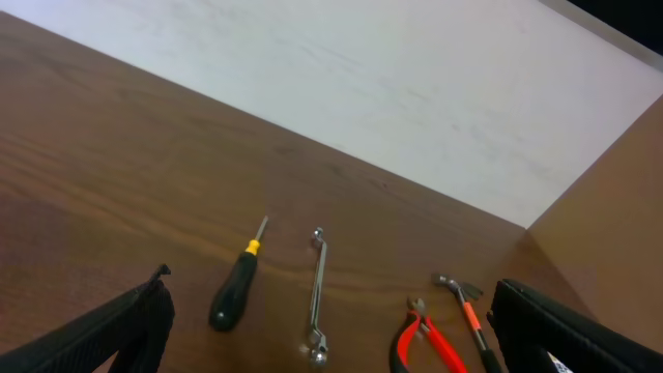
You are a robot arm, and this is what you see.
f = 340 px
1. Which side should I shove the black-and-yellow screwdriver near (229,304) from, right or left, so it slides out of the frame across the closer side edge? Answer in JSON.
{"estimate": "right"}
2. If the gripper needs to retreat from the black-and-yellow screwdriver near (229,304), does it go left or right from the camera's viewpoint? Answer in JSON.
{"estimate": "right"}
